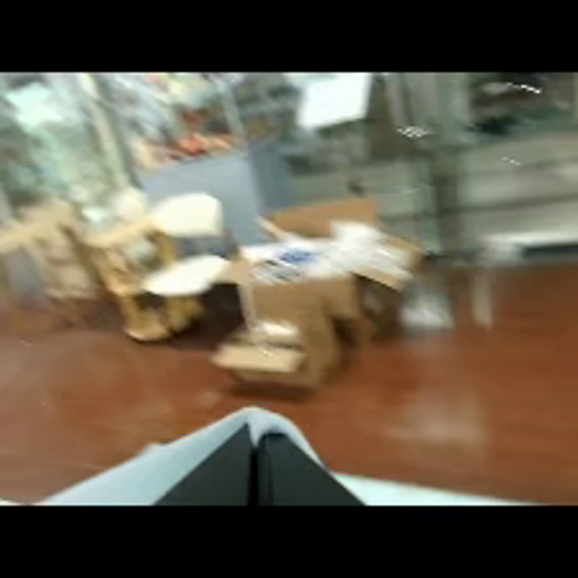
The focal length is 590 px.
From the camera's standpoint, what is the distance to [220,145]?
3742mm

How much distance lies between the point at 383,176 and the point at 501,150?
0.627 metres

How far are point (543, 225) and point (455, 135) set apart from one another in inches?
26.82

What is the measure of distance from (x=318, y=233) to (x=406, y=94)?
86.0 cm

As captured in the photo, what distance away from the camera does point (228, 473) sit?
15.0 centimetres

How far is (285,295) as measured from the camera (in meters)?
2.705

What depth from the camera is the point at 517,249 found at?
128.54 inches

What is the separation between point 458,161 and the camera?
3.156 m

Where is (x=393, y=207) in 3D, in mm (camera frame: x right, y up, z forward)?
(830, 663, 3445)

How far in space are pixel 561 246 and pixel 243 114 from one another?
1.925 metres

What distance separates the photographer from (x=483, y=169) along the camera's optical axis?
3.133 meters

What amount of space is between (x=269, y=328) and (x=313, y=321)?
0.278m

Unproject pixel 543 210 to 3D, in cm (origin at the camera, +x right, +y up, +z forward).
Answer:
(154.3, 58.7, 313.3)

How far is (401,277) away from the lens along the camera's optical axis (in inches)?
100.85

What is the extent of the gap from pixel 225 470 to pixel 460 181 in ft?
11.018

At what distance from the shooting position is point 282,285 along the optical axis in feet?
8.774

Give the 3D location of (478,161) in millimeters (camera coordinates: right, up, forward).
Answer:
(1198, 843, 3119)

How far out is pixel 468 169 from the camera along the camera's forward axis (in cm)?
316.0
